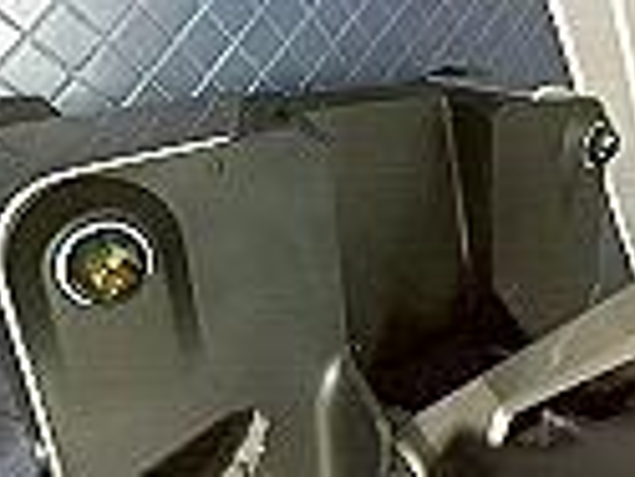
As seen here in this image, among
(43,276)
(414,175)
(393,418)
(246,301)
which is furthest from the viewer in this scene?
(414,175)

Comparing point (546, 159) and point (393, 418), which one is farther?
point (546, 159)

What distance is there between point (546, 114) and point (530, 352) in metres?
0.313

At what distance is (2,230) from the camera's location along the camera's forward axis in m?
0.239

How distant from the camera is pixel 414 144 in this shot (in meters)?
0.453

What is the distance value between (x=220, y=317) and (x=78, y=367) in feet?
0.307

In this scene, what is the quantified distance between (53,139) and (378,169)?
0.877 ft

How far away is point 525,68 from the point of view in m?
0.879

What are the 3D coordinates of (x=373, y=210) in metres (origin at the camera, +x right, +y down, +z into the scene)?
(0.052, -0.026, 0.429)

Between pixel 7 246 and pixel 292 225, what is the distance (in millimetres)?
179

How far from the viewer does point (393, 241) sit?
44.3 cm

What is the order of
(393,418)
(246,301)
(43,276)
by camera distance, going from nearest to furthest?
(43,276) → (246,301) → (393,418)

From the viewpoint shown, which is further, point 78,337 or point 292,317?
point 292,317

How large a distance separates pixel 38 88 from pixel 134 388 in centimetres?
34.4

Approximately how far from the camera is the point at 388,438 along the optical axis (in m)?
0.364

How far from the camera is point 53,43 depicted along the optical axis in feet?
1.497

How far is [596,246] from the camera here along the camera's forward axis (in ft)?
1.953

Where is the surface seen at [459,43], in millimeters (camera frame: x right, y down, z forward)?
(235, -323, 763)

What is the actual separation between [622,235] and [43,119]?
1512 mm

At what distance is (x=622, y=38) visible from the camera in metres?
0.851

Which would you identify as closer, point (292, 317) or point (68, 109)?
point (292, 317)

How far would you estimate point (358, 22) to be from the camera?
64.2cm

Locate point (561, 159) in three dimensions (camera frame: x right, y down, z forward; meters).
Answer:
(0.276, -0.089, 0.521)
